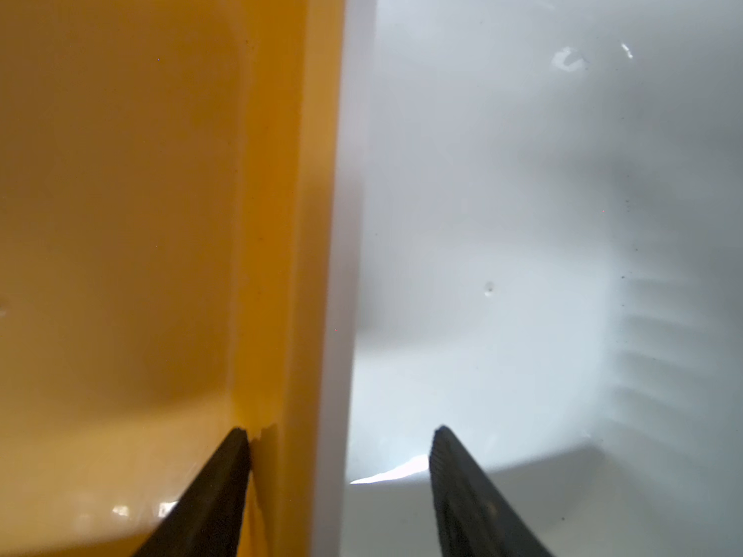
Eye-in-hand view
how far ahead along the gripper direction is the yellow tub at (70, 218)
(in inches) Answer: Still 1.2 in.
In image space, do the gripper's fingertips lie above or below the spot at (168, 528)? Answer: The gripper's fingertips appear above the spot at (168, 528) in the 2D image.
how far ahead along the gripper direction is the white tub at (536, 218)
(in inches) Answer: Still 2.5 in.
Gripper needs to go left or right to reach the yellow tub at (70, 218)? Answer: Left, as far as I can tell.
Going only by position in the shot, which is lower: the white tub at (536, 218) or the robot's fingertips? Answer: The robot's fingertips are lower in the shot.
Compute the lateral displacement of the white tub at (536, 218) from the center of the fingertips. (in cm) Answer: My estimate is 8.1 cm right.
